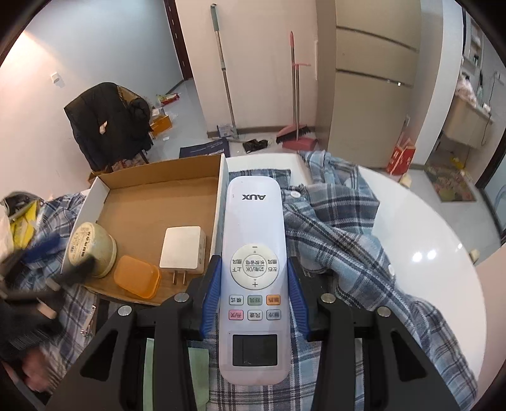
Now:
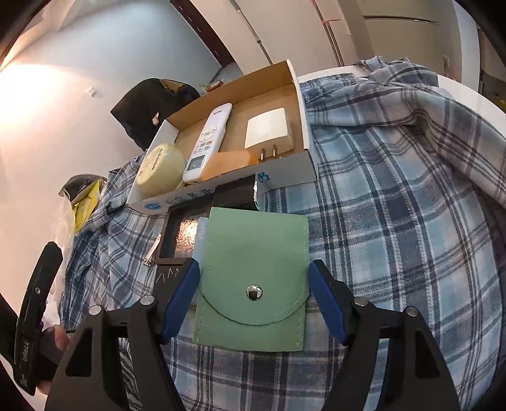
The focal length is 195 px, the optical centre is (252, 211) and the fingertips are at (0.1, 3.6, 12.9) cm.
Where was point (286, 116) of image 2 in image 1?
[201, 237]
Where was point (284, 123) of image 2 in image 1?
[196, 251]
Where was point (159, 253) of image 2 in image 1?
[95, 328]
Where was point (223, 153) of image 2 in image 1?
[138, 261]
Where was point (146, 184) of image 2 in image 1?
[76, 267]
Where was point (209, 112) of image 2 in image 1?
[141, 181]
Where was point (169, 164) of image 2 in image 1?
[95, 257]
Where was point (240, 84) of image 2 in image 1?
[172, 165]
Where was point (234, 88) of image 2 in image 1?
[166, 167]
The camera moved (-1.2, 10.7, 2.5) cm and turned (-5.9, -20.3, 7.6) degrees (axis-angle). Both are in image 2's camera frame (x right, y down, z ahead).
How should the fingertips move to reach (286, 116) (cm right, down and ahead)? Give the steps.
Same point in image 1: (201, 237)
Lens distortion: too large to triangulate
Estimated depth ≈ 18.0 cm
Right of the camera ≈ 3.5 cm
Down from the camera ≈ -9.6 cm
From the fingertips = (right, down, depth) − fingertips = (3.5, -9.6, 18.0) − (0.1, 3.6, 12.9) = (3.4, -13.2, 5.1) cm
Would closing now pinch that exact spot? no
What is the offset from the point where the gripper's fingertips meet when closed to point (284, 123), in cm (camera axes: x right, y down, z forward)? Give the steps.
Same point in image 1: (196, 251)
Lens distortion: too large to triangulate
Estimated depth ≈ 17.3 cm
Right of the camera ≈ 3.1 cm
Down from the camera ≈ -8.4 cm
From the fingertips = (right, down, depth) − fingertips = (3.1, -8.4, 17.3) − (0.1, 3.6, 12.9) = (3.0, -12.0, 4.4) cm
Would closing now pinch that exact spot? no
